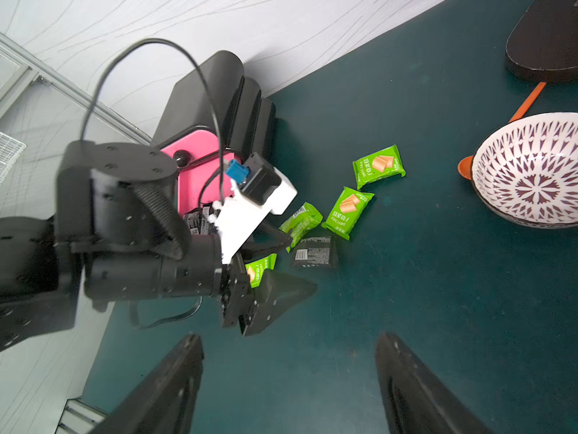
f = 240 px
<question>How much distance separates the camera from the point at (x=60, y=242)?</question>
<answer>6.8 in</answer>
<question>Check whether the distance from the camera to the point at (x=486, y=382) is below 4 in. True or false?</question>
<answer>false</answer>
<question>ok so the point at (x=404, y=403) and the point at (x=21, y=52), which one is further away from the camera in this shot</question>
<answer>the point at (x=21, y=52)</answer>
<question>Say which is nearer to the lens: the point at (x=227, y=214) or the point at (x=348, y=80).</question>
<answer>the point at (x=227, y=214)</answer>
